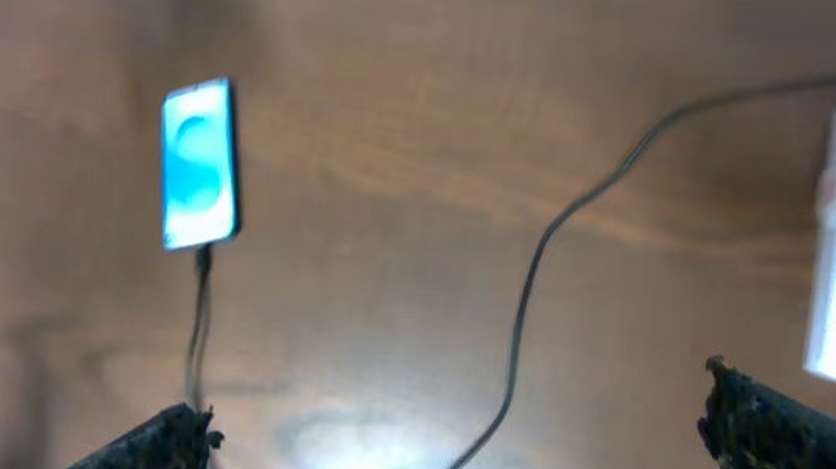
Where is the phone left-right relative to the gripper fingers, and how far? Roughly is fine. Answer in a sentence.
To line the gripper up with the phone, it needs to move 221 mm to the left.

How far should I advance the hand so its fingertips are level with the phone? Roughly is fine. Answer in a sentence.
The remaining forward travel before the fingers are even with the phone is 370 mm.

